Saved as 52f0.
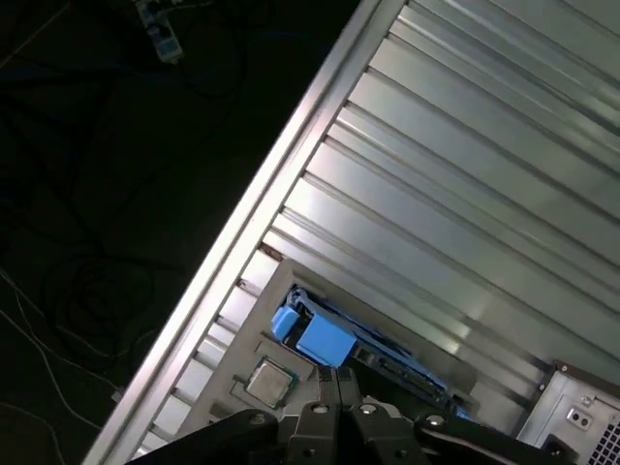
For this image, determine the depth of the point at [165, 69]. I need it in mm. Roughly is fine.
Approximately 1180 mm
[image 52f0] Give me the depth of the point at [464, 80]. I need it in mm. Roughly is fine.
Approximately 371 mm
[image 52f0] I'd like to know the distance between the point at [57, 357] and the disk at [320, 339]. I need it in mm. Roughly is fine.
Approximately 1294 mm
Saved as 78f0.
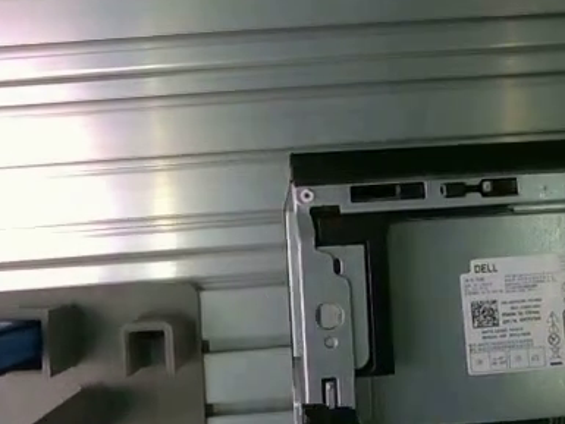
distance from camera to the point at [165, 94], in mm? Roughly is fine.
Approximately 376 mm
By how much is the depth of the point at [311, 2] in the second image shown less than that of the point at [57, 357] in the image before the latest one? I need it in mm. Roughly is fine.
798 mm
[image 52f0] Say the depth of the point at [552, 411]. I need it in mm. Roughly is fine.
Approximately 351 mm
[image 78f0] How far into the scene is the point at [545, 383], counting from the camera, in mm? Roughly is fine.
Approximately 212 mm
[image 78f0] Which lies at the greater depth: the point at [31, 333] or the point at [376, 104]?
The point at [376, 104]
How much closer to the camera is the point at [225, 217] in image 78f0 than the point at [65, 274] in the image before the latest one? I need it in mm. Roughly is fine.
800 mm
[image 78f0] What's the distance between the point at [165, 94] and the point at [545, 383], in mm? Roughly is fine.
Approximately 277 mm
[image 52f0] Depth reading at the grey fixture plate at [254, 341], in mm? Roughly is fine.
Approximately 342 mm
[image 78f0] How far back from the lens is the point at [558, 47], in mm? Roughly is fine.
Approximately 379 mm
